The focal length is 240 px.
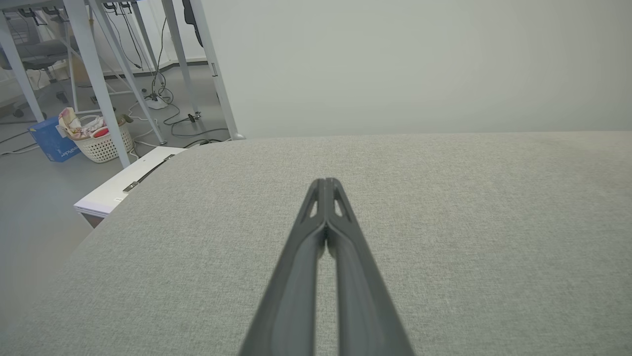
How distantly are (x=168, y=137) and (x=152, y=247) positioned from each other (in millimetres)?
1345

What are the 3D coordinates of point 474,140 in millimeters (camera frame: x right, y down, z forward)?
(279, -51, 424)

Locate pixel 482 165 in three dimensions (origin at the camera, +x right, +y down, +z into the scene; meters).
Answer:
(0.239, -0.004, 0.343)

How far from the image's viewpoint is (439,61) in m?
0.561

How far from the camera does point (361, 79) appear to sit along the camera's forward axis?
2.014ft

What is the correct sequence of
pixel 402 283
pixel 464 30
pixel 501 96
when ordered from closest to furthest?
pixel 402 283 → pixel 464 30 → pixel 501 96

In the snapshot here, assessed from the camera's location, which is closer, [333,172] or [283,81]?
[333,172]

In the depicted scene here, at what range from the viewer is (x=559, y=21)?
1.576 ft

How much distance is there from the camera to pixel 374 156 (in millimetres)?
384

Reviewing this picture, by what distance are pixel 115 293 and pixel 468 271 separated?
0.347 meters

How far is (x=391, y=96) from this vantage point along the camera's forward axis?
62.8 cm

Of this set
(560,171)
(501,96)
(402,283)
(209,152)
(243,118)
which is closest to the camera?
(402,283)

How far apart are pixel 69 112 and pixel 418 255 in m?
1.705

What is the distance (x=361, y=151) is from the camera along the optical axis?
0.406 metres

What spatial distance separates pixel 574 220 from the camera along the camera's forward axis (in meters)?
0.253

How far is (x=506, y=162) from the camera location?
34.7 centimetres

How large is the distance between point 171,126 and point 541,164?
1739 mm

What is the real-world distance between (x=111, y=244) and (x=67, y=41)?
2.435 meters

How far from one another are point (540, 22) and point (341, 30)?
0.423 m

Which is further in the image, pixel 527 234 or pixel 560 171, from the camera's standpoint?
pixel 560 171

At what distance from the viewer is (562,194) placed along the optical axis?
28.7cm

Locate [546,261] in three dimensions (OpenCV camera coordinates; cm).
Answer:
(21.8, 8.8, 22.0)

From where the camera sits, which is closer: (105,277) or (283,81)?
(105,277)
